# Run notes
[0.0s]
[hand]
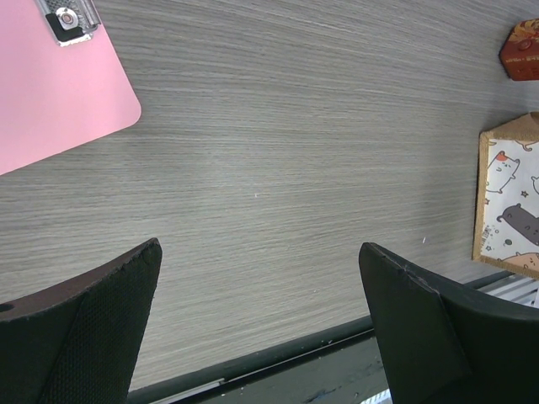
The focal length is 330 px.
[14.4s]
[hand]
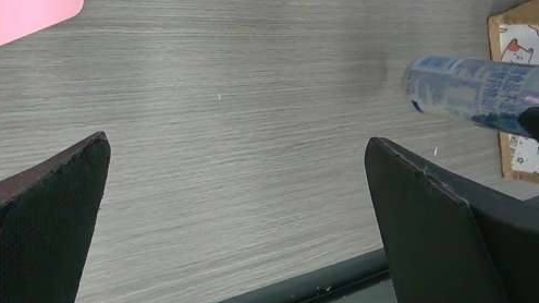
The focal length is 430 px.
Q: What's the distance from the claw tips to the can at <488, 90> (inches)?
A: 10
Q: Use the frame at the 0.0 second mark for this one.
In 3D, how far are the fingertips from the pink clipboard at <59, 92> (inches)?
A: 7
